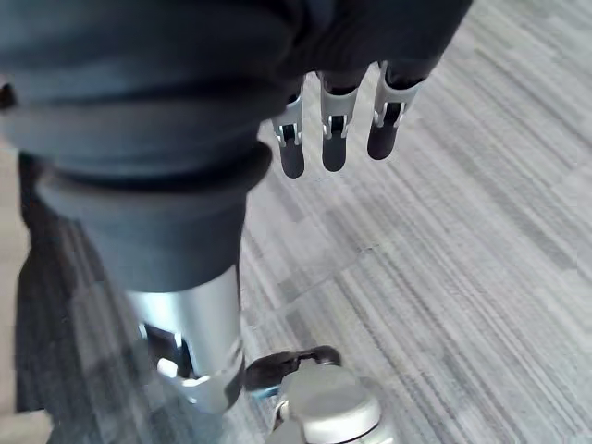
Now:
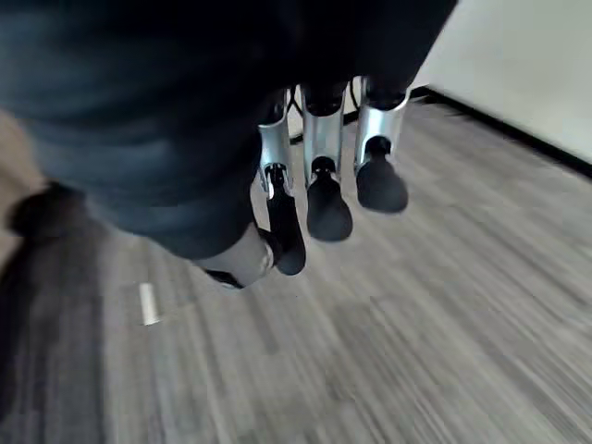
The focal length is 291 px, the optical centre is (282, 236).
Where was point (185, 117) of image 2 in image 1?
on the gripper
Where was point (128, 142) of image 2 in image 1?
on the gripper
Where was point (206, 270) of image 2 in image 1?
on the gripper
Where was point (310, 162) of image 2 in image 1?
moved
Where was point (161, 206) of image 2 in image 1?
on the gripper
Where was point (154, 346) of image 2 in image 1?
hidden
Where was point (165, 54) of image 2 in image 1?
on the gripper
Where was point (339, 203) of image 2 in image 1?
moved
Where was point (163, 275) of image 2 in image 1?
hidden
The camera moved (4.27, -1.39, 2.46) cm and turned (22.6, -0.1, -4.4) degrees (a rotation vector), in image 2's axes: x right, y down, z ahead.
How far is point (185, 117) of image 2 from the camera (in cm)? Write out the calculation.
Match in image 1: it moves with the camera, so can't triangulate
Estimated depth ≈ 4.8 cm
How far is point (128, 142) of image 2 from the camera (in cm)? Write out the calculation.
Match in image 1: it moves with the camera, so can't triangulate
Estimated depth ≈ 4.8 cm
